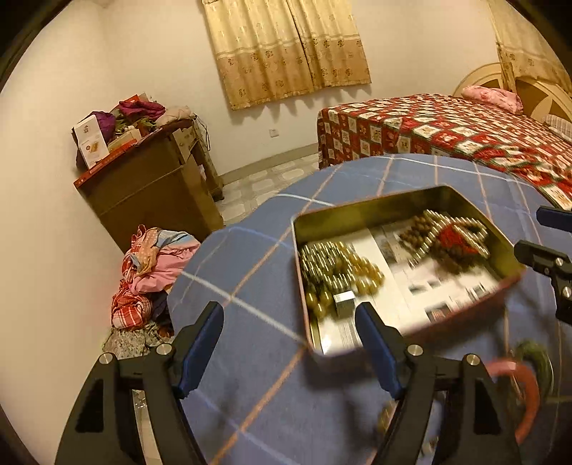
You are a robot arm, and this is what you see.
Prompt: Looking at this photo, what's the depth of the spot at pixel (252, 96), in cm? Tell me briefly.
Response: Around 167.5 cm.

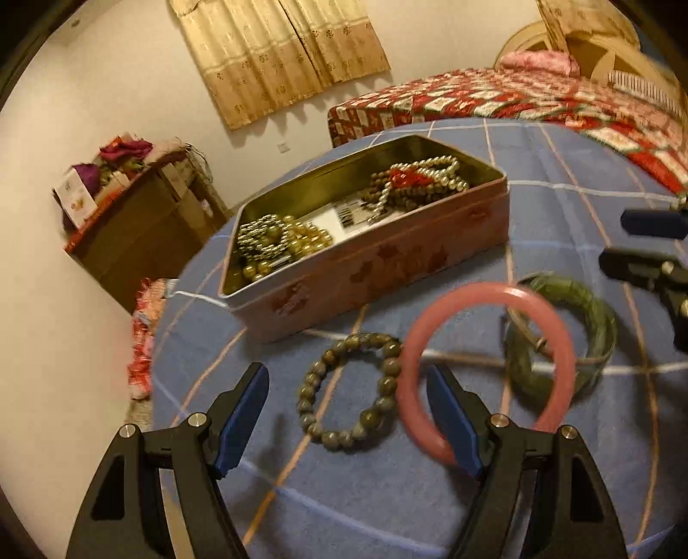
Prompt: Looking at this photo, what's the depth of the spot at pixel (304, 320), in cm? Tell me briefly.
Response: Around 16.8 cm.

